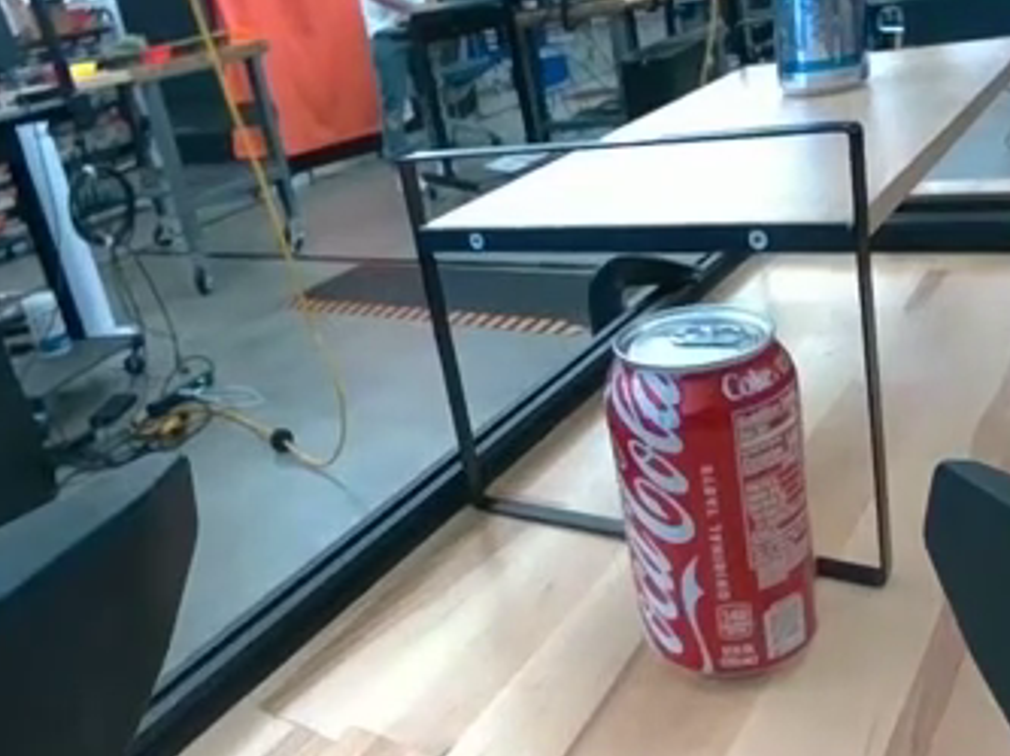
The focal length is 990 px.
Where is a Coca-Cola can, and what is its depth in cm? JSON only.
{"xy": [705, 414], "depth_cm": 31.0}
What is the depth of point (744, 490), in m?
0.32
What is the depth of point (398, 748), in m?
0.35
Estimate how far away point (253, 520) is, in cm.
233.9
